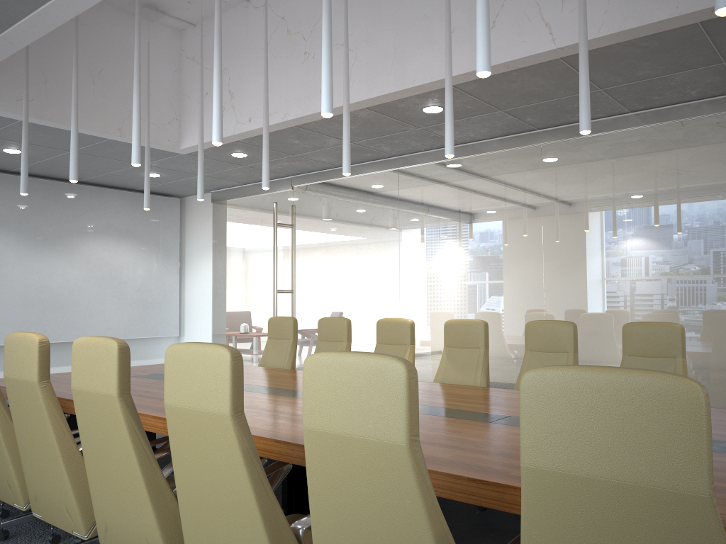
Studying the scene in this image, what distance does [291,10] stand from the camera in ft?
21.9

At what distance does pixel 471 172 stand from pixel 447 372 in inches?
118

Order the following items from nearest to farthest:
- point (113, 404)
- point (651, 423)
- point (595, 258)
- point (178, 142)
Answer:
point (651, 423), point (113, 404), point (595, 258), point (178, 142)

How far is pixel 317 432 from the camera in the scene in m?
2.06

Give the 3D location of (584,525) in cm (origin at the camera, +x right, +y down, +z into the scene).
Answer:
(54, 62, 153)

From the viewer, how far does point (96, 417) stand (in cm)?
302

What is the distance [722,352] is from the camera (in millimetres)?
5930

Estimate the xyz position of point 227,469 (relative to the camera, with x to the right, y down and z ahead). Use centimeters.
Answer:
(-52, 76, 243)

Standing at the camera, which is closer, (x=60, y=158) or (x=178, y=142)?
(x=178, y=142)

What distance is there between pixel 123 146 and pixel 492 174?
4.52 m

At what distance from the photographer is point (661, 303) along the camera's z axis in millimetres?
6277

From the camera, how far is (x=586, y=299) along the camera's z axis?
6755mm

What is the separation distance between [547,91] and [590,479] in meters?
4.96

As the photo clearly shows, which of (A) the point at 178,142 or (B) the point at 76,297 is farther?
(B) the point at 76,297

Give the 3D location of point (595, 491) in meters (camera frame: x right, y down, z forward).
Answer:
(0.55, 0.52, 1.49)

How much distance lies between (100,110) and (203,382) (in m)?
5.66

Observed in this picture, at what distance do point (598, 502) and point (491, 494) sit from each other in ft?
2.92

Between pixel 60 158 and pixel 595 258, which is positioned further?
pixel 60 158

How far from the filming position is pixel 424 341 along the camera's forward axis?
26.4 ft

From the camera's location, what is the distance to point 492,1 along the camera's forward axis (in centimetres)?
516

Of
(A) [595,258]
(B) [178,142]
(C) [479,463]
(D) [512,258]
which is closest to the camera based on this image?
(C) [479,463]

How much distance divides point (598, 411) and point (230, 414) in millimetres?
1375

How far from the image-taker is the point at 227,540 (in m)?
2.54
